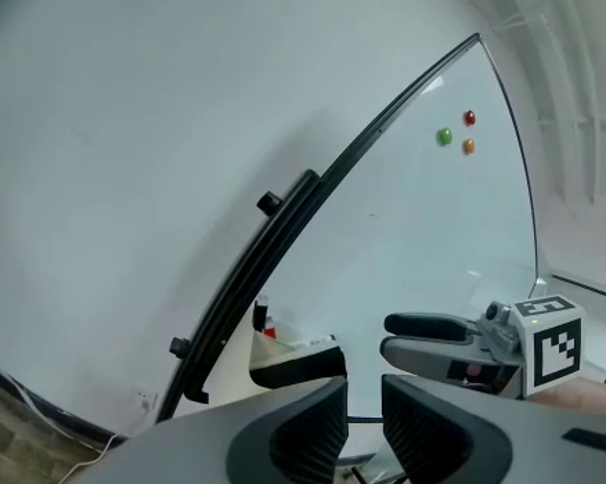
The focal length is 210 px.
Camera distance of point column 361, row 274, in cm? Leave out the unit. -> 28.7
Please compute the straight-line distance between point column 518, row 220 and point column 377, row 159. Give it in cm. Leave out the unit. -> 60.3
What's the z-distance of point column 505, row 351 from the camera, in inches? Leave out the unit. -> 4.1
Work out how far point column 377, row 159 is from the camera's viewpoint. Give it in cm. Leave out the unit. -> 26.7
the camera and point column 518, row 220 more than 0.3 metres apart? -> yes
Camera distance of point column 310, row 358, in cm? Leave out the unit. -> 19.0
